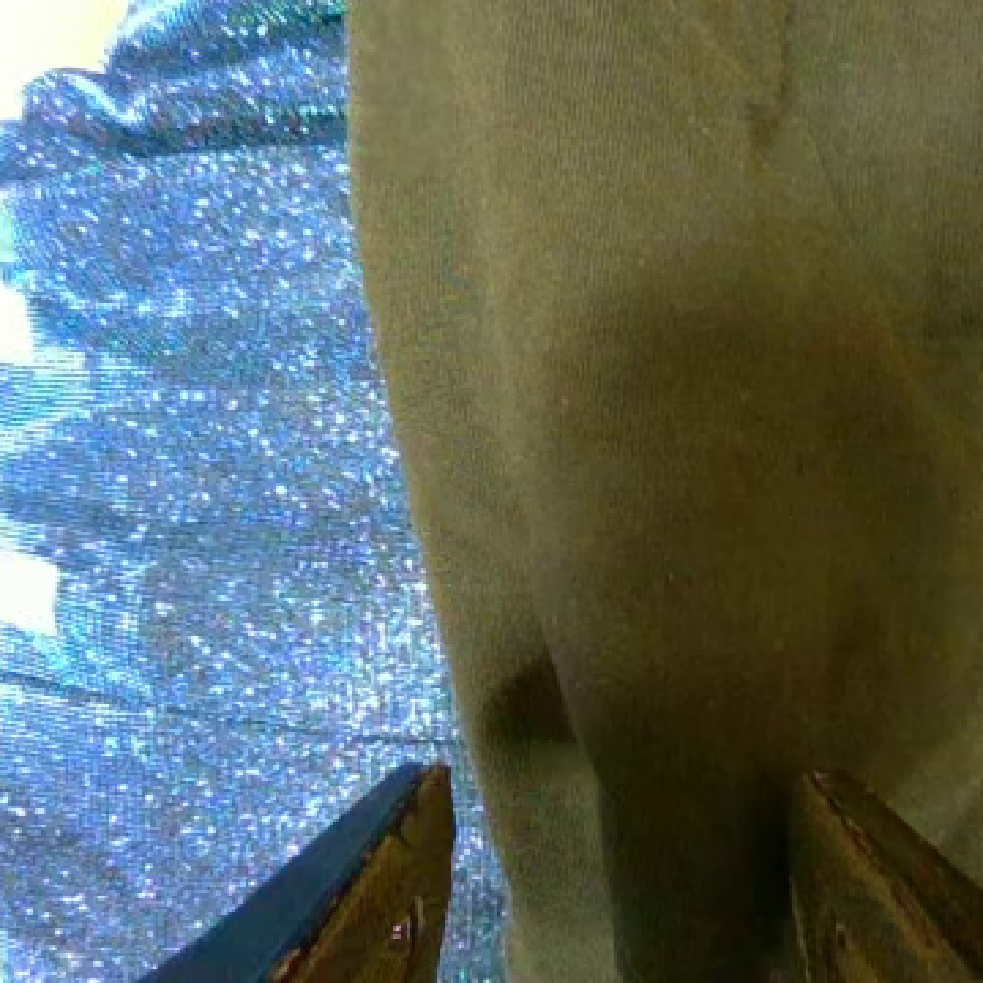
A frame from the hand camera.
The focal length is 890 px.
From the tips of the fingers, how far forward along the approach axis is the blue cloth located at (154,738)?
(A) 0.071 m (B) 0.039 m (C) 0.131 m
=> B
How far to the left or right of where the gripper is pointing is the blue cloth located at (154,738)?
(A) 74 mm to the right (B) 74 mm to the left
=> B
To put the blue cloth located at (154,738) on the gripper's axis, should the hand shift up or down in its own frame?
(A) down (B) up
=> A
